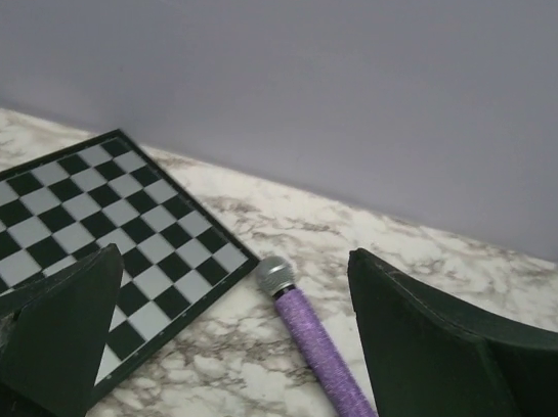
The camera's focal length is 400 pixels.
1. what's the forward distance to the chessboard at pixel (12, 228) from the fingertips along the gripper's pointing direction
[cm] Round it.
About 21cm.
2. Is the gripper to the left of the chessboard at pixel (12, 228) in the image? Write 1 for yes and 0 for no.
0
